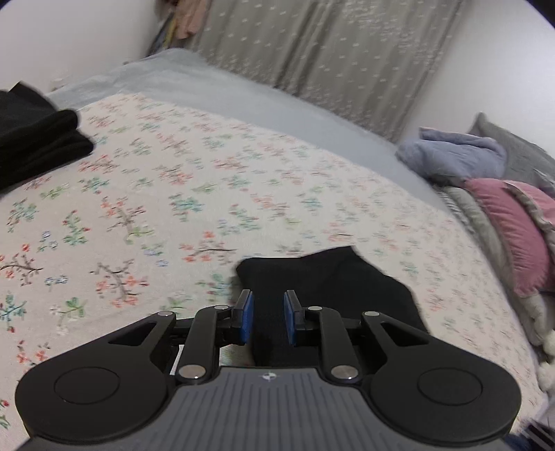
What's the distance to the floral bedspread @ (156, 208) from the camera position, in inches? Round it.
About 11 inches from the camera.
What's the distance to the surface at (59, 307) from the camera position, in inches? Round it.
About 6 inches from the camera.
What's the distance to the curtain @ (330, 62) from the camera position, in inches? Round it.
About 72 inches from the camera.
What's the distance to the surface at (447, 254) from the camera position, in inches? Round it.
About 20 inches from the camera.
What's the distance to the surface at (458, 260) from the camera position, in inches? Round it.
About 20 inches from the camera.
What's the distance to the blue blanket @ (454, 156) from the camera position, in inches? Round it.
About 37 inches from the camera.
